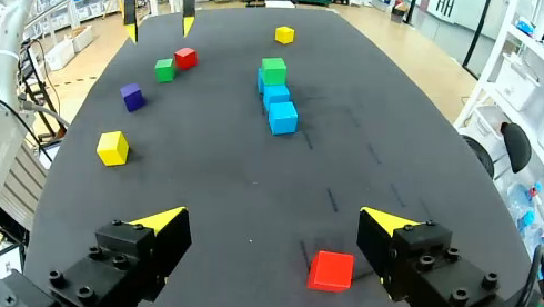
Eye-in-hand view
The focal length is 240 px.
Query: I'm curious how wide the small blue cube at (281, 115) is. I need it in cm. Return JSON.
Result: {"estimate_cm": 3.6}
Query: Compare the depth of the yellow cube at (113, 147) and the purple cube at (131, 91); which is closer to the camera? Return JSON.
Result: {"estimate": "yellow cube"}
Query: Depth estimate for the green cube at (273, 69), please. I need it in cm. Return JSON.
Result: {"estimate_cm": 31.6}
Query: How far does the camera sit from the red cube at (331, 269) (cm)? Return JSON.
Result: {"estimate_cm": 16.0}
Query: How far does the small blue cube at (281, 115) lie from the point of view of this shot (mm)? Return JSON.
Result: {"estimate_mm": 291}
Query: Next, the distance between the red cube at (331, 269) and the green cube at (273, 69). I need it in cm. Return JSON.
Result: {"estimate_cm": 25.4}
